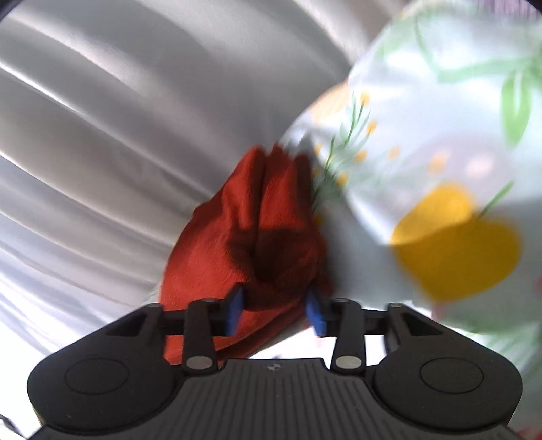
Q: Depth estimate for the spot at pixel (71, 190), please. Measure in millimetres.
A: 397 millimetres
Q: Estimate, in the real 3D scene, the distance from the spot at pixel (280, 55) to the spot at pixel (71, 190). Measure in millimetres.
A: 466 millimetres
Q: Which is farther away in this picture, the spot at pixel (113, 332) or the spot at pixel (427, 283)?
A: the spot at pixel (427, 283)
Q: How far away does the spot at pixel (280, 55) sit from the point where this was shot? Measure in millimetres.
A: 328 millimetres
